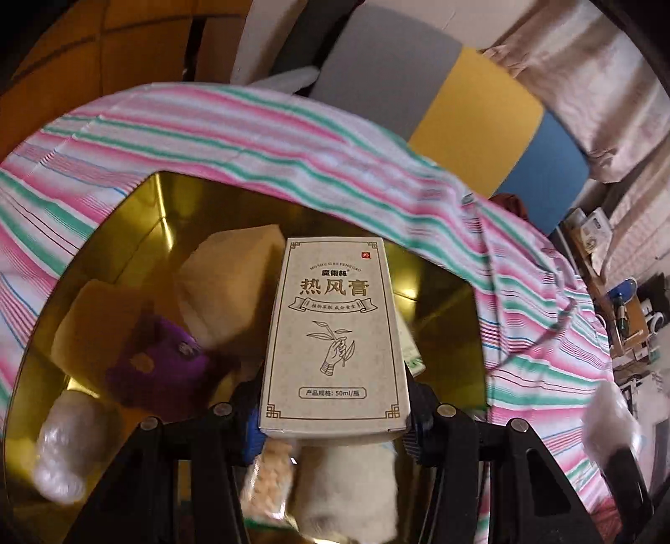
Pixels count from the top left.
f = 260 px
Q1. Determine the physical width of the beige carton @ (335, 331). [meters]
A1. ~0.051 meters.

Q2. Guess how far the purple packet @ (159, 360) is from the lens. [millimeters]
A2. ~105 millimeters.

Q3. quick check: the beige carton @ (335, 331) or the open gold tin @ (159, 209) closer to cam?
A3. The beige carton.

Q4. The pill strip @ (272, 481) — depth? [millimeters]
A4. ~102 millimeters.

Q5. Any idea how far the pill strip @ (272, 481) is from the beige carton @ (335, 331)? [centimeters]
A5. ~8.7 centimeters.

